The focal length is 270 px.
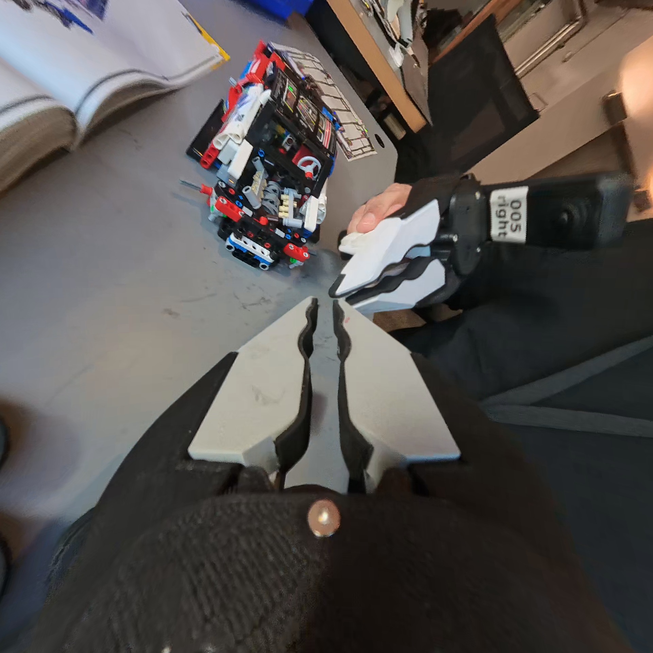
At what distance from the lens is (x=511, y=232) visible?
21.2cm

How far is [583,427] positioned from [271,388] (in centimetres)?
26.3

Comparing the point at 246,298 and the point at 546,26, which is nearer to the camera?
the point at 246,298

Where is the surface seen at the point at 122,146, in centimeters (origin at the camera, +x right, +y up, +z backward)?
(-14.7, 13.0, -19.8)

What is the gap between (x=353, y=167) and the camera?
1.535 ft

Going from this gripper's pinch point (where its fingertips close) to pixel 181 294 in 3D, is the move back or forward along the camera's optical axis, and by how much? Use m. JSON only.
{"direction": "forward", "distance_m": 0.038}

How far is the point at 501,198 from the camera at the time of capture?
0.685 feet

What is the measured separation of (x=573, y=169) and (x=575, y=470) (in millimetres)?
6346

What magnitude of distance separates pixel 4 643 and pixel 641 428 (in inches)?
14.13

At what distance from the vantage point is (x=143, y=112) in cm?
21.9

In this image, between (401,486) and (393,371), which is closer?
(401,486)

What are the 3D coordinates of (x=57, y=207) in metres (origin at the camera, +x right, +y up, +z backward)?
(-0.155, 0.068, -0.158)

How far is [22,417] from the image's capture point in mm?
122

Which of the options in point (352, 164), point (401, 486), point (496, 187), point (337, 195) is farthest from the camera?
point (352, 164)

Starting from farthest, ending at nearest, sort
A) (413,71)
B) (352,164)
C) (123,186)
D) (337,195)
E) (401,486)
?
(413,71), (352,164), (337,195), (123,186), (401,486)

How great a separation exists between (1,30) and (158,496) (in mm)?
249

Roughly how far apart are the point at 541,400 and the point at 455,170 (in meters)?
1.37

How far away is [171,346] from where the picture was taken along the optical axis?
174mm

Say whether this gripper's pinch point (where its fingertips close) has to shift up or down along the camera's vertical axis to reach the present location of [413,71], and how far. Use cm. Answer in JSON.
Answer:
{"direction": "up", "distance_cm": 61.3}

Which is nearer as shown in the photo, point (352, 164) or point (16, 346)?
point (16, 346)

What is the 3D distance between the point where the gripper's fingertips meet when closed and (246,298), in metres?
0.10

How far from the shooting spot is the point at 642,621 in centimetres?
15.4

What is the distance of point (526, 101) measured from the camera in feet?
3.80

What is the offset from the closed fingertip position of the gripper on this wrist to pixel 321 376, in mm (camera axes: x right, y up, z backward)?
(-4, -61, -101)

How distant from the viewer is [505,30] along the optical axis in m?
4.51

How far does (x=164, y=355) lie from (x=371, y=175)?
493 mm

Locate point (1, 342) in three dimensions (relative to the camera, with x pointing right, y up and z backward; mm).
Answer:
(-149, -7, -126)
